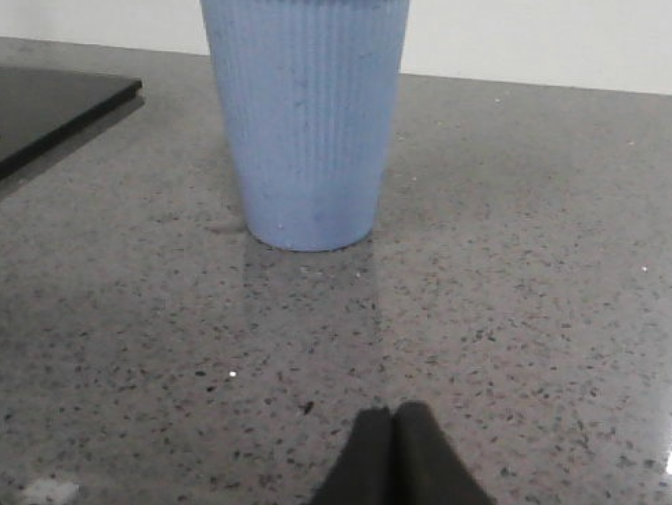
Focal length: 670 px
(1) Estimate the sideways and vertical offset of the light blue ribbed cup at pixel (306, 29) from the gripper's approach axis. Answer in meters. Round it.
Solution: Left 0.03m, up 0.07m
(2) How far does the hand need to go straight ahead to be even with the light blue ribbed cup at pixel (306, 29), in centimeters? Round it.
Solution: Approximately 14cm
